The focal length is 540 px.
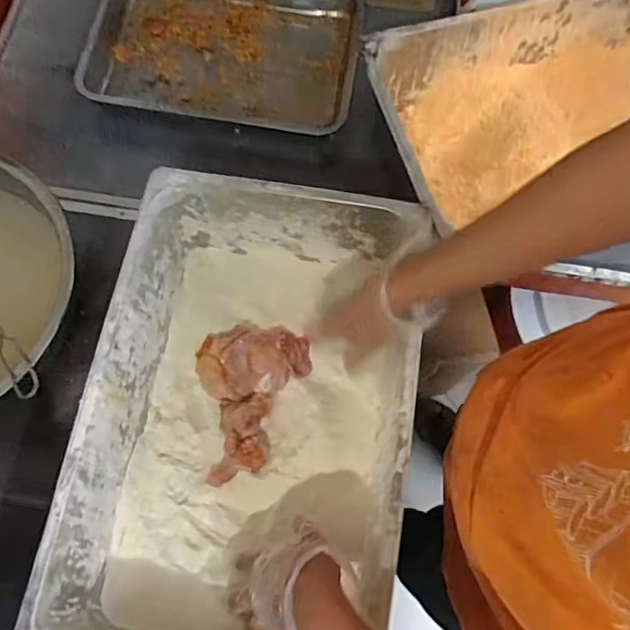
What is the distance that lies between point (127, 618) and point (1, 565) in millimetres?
186

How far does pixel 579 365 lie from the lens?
444mm

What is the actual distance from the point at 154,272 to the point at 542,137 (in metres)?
0.573

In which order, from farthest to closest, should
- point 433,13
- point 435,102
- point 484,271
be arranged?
point 433,13 > point 435,102 > point 484,271

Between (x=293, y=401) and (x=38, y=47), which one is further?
(x=38, y=47)

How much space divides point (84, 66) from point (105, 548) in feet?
2.212

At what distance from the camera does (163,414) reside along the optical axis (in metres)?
0.669

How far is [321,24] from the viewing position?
90.2 cm

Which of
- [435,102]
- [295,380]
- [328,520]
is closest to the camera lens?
[328,520]

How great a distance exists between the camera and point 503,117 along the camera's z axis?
76.8cm

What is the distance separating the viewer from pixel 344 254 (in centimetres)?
70.9

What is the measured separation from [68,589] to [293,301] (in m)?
0.413

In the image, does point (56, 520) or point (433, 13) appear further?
point (433, 13)

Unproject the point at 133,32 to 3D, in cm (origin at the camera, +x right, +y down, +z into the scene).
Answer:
(-28.4, -43.9, 86.8)

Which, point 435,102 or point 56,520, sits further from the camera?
point 435,102

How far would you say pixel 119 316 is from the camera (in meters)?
0.578

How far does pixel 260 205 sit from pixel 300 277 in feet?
0.397

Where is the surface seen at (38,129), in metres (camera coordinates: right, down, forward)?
(-0.433, -0.288, 0.860)

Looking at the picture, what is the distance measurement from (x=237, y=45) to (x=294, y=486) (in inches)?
27.20

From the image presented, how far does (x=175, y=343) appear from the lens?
70.2 cm

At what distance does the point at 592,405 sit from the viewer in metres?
0.392

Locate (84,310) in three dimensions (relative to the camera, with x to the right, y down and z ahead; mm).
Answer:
(-324, -6, 759)

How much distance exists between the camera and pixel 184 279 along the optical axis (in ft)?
2.338
